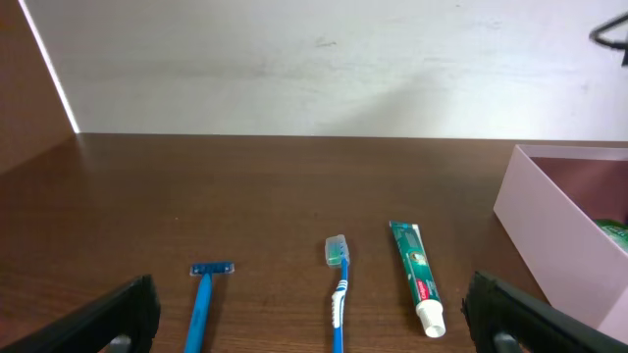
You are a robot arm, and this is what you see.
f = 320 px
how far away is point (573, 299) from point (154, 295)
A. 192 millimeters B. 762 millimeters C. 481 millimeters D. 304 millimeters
D

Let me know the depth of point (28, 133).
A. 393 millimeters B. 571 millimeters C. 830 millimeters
B

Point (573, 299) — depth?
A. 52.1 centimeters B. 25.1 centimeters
B

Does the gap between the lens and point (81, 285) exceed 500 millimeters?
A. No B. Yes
A

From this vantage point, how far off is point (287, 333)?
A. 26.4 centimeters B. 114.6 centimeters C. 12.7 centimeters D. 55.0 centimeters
A

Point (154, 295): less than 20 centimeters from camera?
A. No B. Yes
B

